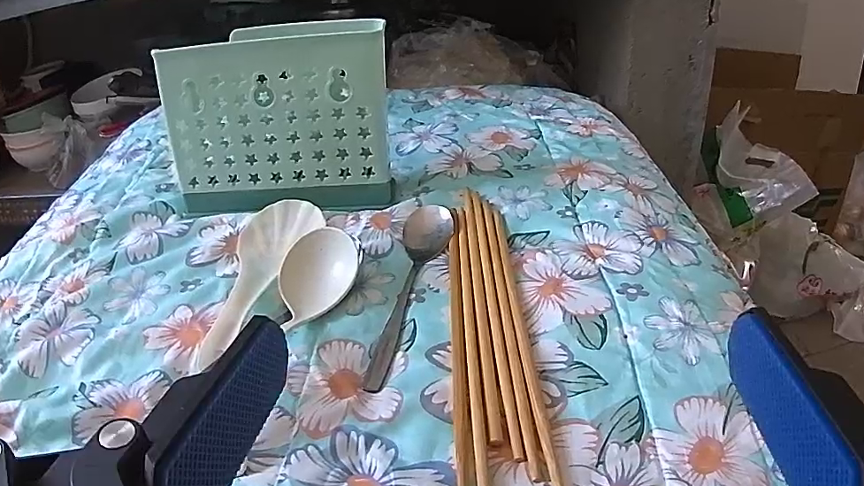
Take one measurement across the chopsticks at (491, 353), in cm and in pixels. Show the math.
Real size: about 4.6 cm
Edge pixels: (449, 363), (534, 343)
Apparent size = sqrt((534 - 449)^2 + (363 - 343)^2) = 87 px
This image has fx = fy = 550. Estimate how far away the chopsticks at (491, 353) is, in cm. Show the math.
Distance from the camera = focal length * real size / apparent size = 550 * 4.6 / 87 = 29.1 cm
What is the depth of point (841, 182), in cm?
111.4
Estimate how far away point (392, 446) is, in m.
0.23
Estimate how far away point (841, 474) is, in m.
0.06
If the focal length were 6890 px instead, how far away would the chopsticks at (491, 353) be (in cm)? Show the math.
Distance from the camera = focal length * real size / apparent size = 6890 * 4.6 / 87 = 364.3 cm
